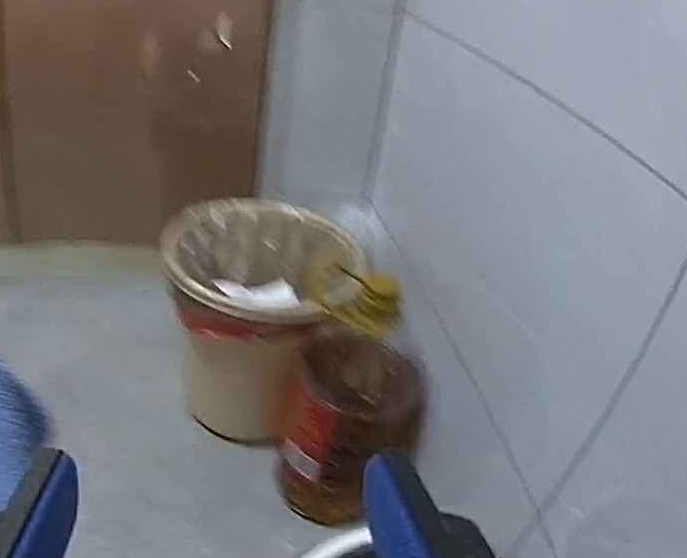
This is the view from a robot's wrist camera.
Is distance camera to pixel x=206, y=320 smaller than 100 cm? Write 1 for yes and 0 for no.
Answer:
1
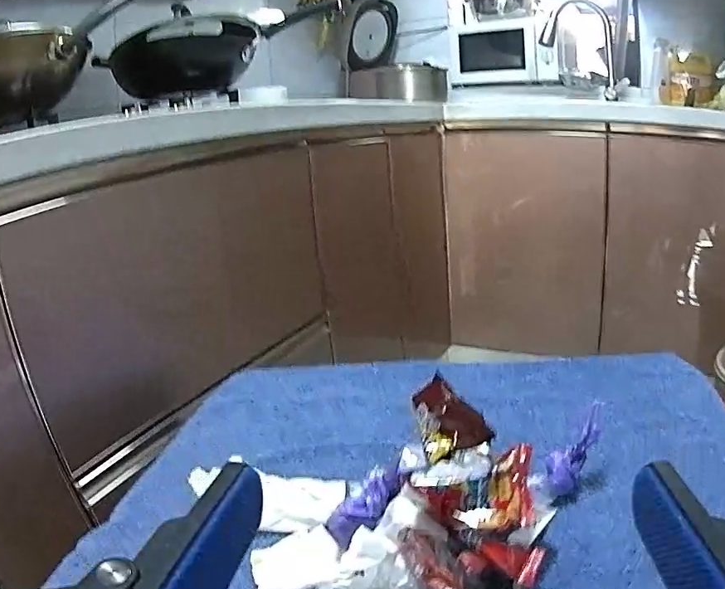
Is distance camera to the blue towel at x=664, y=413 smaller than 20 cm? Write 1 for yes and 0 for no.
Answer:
0
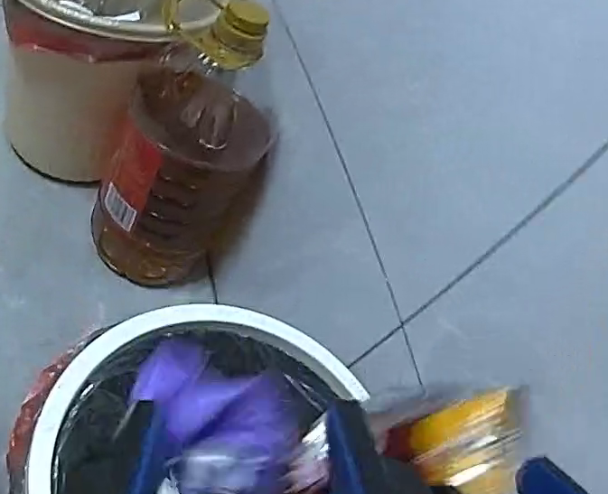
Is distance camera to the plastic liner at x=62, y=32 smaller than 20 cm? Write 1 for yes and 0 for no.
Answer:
0
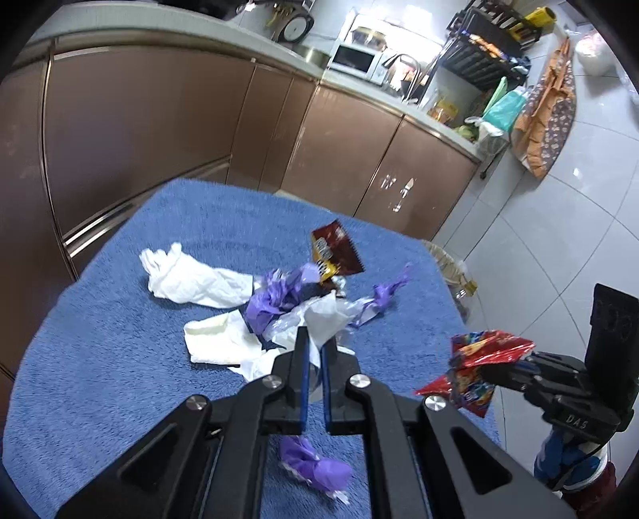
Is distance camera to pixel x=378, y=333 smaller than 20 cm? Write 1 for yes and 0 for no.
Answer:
0
